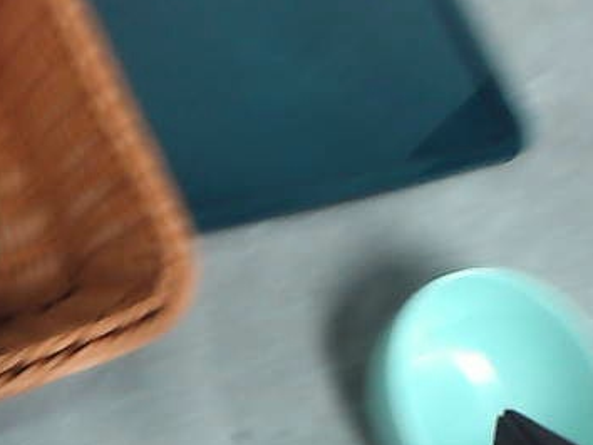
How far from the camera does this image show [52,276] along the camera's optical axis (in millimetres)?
321

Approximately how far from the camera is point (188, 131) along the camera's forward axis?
388mm

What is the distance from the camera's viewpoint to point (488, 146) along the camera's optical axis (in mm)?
477

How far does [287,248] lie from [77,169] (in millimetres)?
121

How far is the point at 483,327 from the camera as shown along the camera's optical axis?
39.5 cm

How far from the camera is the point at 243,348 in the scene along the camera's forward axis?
1.174 ft

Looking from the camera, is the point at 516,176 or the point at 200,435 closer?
the point at 200,435

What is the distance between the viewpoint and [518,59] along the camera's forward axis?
1.723 ft

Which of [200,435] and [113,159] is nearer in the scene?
[113,159]

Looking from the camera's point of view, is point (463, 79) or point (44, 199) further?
point (463, 79)

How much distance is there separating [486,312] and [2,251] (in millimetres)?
234

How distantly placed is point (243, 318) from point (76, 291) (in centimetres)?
8.5

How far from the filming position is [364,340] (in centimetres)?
39.0

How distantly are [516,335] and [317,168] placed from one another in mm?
133

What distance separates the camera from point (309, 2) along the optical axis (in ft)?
1.516

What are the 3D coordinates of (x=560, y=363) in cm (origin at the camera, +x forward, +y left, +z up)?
(39.1, -13.0, -7.0)

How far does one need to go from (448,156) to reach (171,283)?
0.230m

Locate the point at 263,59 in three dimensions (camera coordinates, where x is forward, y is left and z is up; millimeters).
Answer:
(430, 19, 91)

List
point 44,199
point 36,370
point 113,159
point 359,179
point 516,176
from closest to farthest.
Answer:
point 36,370 < point 113,159 < point 44,199 < point 359,179 < point 516,176

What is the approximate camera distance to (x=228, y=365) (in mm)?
351

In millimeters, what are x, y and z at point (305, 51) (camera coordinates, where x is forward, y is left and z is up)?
(445, -5, 99)

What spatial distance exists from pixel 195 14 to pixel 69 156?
14.2 cm

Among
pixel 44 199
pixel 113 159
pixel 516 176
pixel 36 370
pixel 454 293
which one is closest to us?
pixel 36 370
